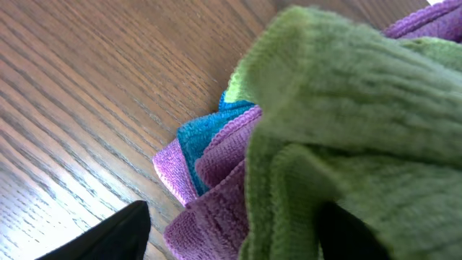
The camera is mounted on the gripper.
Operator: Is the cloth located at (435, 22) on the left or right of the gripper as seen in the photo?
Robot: right
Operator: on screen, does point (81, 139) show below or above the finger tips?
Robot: above
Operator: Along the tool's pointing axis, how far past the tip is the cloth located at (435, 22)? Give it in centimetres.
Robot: 7.2 cm
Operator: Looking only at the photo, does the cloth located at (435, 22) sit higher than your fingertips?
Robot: yes
